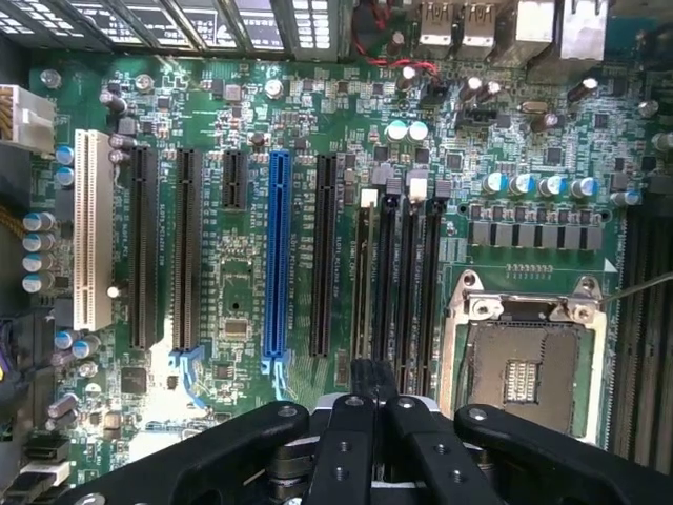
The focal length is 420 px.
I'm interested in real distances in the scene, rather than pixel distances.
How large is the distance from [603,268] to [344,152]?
13.1cm

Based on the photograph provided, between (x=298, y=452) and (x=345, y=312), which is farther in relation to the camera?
(x=345, y=312)

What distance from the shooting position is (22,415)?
0.170 metres

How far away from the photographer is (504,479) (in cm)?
9.8

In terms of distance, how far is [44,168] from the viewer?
18.4 cm

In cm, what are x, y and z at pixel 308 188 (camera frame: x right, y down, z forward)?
(-1.2, -3.1, 18.7)

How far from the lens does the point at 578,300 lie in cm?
18.7

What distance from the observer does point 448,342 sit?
0.626 feet

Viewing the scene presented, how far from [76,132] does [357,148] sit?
0.118 metres

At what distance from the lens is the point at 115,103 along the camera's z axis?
17.7 centimetres

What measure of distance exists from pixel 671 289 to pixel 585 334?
0.145 ft

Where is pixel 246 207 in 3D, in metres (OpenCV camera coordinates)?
(-0.040, -0.022, 0.187)

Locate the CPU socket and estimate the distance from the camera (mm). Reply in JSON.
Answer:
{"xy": [523, 363], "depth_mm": 192}

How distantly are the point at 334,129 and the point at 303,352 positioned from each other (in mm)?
103

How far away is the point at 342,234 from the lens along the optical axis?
188mm

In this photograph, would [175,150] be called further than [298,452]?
Yes

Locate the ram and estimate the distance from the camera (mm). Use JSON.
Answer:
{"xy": [365, 280], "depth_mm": 187}

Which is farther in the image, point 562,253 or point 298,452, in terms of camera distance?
point 562,253

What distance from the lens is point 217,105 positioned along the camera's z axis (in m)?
0.184
